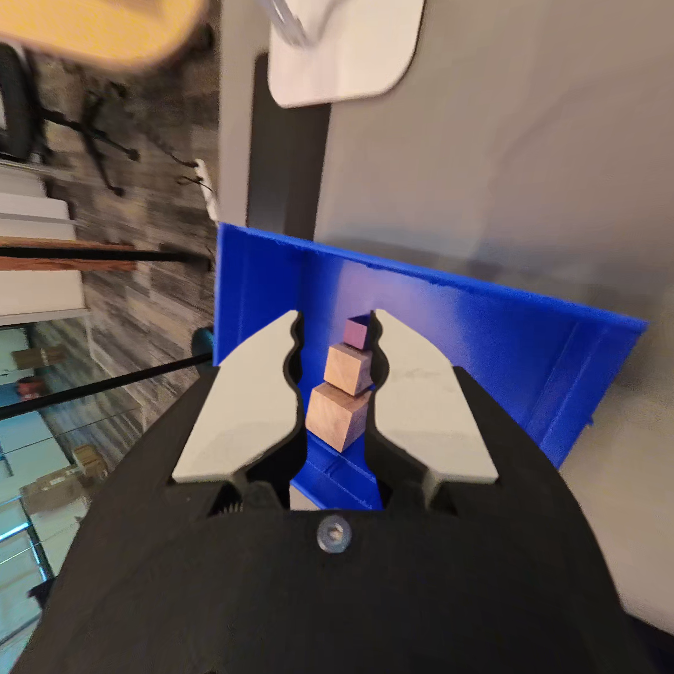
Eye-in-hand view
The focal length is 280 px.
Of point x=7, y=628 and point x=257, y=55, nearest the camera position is point x=257, y=55.
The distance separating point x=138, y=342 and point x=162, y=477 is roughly 301 cm.
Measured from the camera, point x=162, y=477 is 6 cm away.
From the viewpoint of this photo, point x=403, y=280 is 27 cm away.
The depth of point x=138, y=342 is 252 cm.
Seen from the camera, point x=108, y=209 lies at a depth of 234 cm.
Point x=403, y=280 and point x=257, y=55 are 31 cm apart.
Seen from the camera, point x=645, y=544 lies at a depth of 20 cm.
